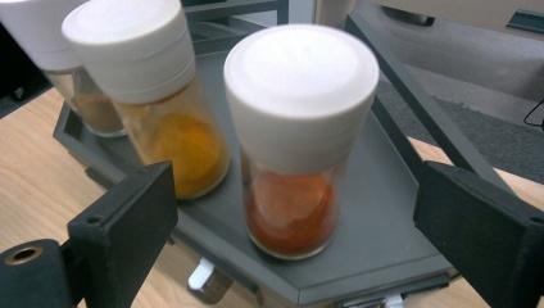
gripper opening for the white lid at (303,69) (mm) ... 49
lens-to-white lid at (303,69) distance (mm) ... 98
